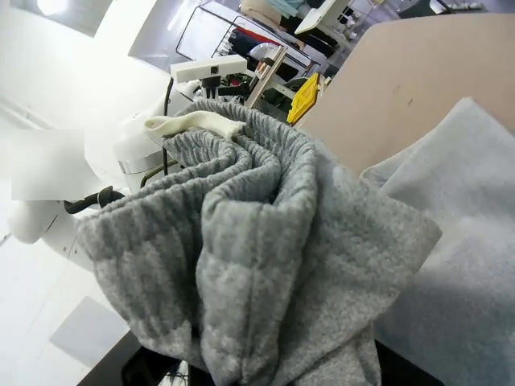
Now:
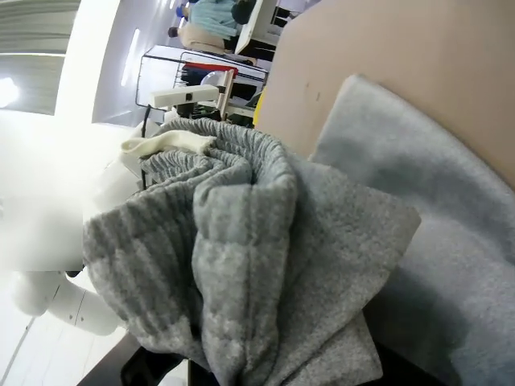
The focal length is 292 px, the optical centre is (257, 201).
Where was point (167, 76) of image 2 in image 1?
[215, 34]
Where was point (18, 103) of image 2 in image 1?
[62, 16]
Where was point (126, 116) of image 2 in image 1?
[162, 59]
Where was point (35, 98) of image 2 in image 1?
[80, 16]
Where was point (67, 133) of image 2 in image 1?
[101, 59]
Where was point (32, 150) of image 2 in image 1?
[61, 66]
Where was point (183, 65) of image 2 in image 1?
[234, 28]
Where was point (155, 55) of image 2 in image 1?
[209, 10]
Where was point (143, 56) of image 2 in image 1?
[197, 7]
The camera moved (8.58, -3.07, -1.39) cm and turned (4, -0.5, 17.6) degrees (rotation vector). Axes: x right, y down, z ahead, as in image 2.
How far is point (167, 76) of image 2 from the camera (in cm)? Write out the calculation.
Same point in image 1: (215, 34)
Lens distortion: too large to triangulate
Depth by eye ~ 414.5 cm
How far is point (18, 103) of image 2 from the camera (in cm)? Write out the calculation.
Same point in image 1: (62, 16)
Lens distortion: too large to triangulate
Depth by eye ~ 298.2 cm
